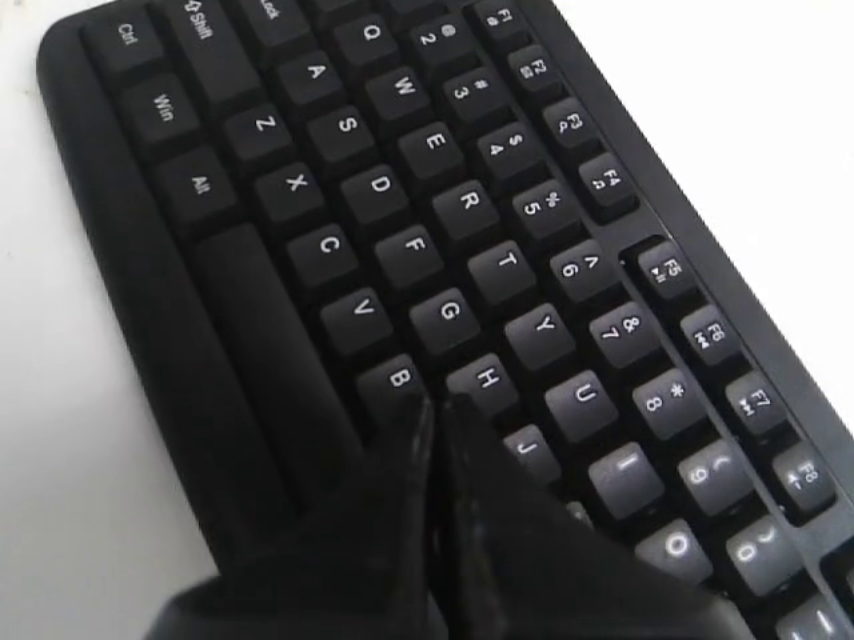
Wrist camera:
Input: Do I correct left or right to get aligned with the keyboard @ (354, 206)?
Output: left
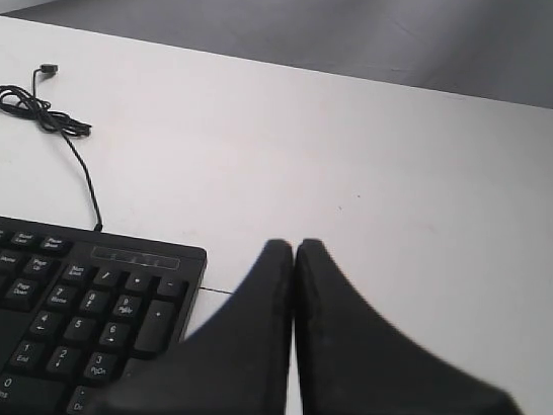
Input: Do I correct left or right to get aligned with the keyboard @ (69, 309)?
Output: left
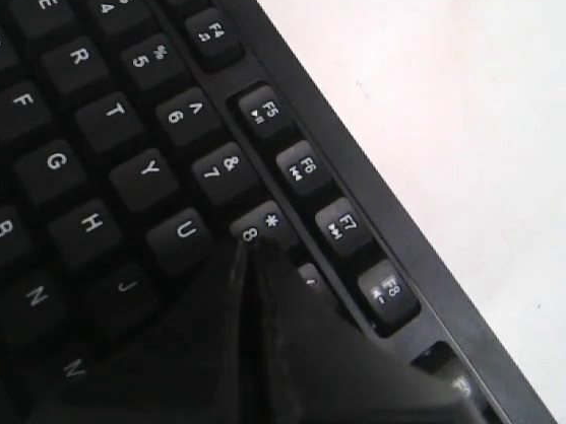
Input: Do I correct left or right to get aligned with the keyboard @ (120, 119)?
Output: left
